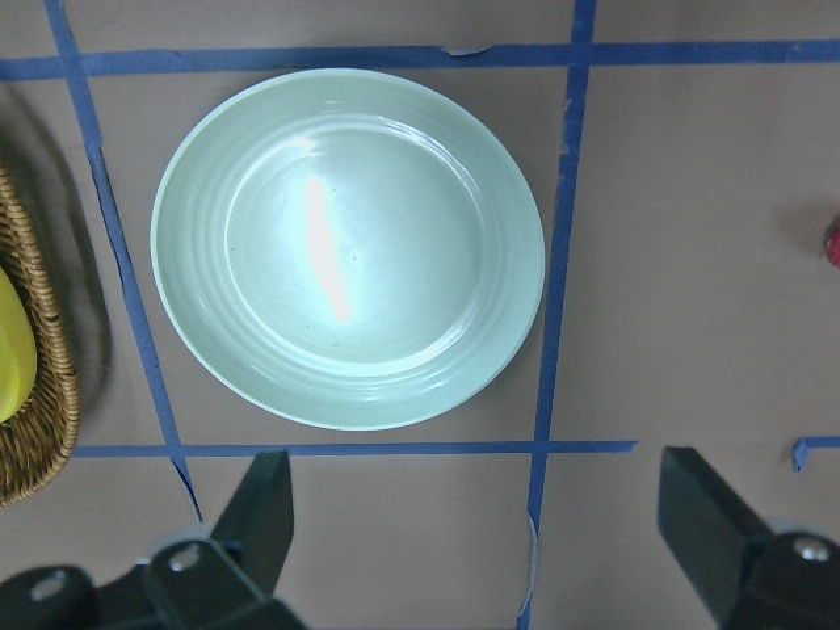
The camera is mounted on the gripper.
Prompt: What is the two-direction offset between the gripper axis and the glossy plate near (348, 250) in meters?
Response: left: 0.058 m; up: 0.037 m

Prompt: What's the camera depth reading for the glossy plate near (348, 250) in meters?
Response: 0.322 m

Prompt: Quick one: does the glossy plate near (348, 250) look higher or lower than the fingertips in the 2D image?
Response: higher

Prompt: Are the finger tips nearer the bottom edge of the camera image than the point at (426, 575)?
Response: no

